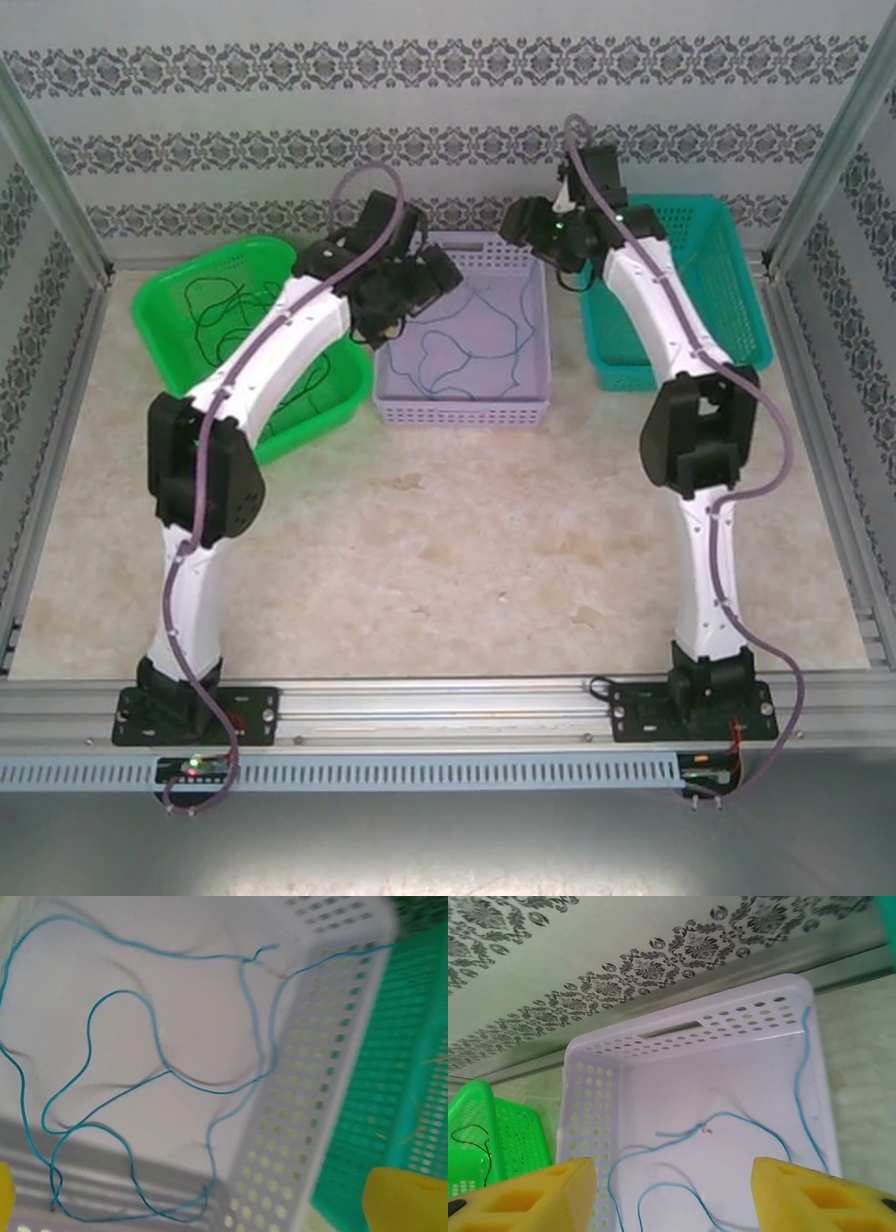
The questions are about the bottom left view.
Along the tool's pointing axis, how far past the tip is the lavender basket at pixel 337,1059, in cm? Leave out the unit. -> 18.6
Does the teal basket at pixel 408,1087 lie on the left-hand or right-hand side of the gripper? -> right
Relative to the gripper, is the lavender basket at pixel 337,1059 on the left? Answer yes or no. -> No
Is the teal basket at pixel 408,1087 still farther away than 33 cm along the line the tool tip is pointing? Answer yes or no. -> No
